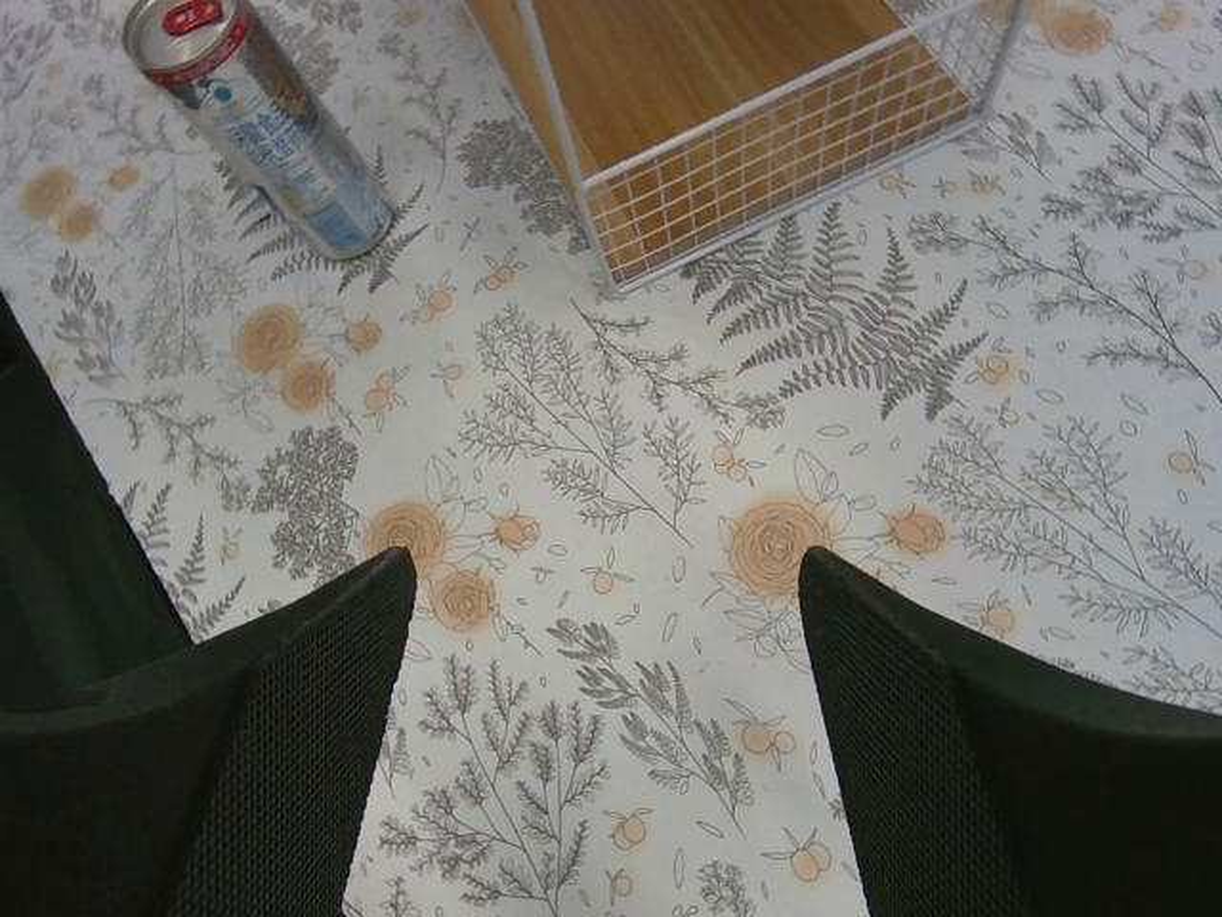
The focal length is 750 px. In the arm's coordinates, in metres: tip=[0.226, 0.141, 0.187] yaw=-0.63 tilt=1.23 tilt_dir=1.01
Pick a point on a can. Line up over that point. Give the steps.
Can: pixel (210, 52)
Spot straight below the gripper: (685, 658)
Error right in the picture ≈ -0.165 m
Error up in the picture ≈ 0.215 m
Picture right, in the arm's axes = (cos(yaw), sin(yaw)) = (cos(-0.63), sin(-0.63)) = (0.808, -0.589)
Picture up, in the arm's axes = (-sin(yaw), cos(yaw)) = (0.589, 0.808)
Move = error right * picture right + error up * picture up = -0.165 * (0.808, -0.589) + 0.215 * (0.589, 0.808) = (-0.007, 0.271) m
New position = tip + move = (0.226, 0.141) + (-0.007, 0.271) = (0.219, 0.412) m
Distance to move = sqrt((-0.007)^2 + 0.271^2) = 0.271 m
Lined up before the move (within 0.02 m)? 0.271 >= 0.02, so no
